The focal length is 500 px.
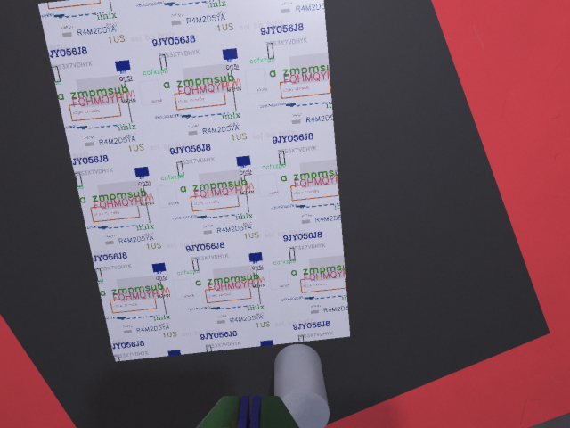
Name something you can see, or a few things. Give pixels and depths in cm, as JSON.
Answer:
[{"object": "cylinder", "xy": [302, 385], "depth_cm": 38.6}]

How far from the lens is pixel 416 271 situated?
1.417ft

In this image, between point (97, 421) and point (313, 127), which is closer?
point (313, 127)

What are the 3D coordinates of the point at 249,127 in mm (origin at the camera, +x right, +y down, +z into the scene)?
(-28, -69, 397)

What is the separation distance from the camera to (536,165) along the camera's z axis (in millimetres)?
411

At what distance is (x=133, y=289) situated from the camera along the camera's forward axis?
0.429 metres

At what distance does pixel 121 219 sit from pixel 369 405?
0.277 meters

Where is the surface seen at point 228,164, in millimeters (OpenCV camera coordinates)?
(-45, -40, 404)

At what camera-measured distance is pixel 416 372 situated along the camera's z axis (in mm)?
457

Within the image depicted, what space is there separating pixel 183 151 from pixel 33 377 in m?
0.248

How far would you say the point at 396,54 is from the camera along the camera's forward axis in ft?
1.266

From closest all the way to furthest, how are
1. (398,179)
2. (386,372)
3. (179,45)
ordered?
(179,45), (398,179), (386,372)

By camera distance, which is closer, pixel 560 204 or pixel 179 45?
pixel 179 45

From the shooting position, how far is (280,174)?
0.407 meters

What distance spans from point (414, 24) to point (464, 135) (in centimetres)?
9.5

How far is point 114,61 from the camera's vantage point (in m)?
0.382

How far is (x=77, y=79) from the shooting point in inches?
15.15

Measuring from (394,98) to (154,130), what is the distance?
0.625 feet
